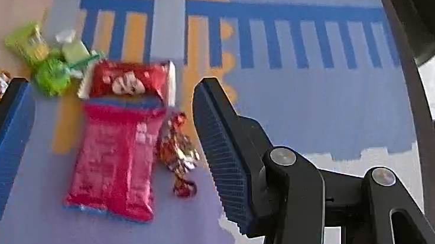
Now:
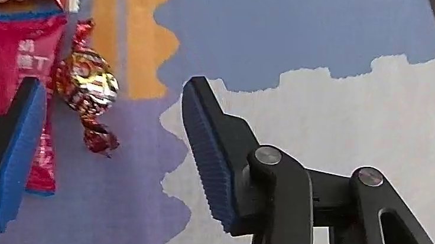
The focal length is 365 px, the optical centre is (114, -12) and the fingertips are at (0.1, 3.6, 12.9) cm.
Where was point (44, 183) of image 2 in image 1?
[144, 216]
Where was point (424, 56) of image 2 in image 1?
[401, 149]
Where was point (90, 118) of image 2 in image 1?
[183, 176]
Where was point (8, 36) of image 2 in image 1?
[127, 119]
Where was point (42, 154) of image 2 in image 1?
[146, 197]
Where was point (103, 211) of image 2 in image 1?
[180, 236]
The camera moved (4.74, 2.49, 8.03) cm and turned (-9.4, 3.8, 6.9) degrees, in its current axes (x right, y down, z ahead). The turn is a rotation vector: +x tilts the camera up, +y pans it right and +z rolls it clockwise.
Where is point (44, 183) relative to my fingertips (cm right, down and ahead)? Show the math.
In image 1: (144, 216)
Lens distortion: too large to triangulate
Depth ~ 12.6 cm
Right of the camera ~ -2.7 cm
Down from the camera ~ 7.6 cm
Offset = (right, down, depth) - fingertips = (-2.7, 7.6, 12.6) - (0.1, 3.6, 12.9) = (-2.8, 4.0, -0.3) cm
Would closing now pinch that exact spot? no
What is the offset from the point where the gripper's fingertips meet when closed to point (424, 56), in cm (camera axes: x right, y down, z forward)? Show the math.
In image 1: (401, 149)
Lens distortion: too large to triangulate
Depth ~ 13.9 cm
Right of the camera ~ 16.5 cm
Down from the camera ~ 3.6 cm
Offset = (right, down, depth) - fingertips = (16.5, 3.6, 13.9) - (0.1, 3.6, 12.9) = (16.4, 0.0, 1.0) cm
Would closing now pinch that exact spot? no
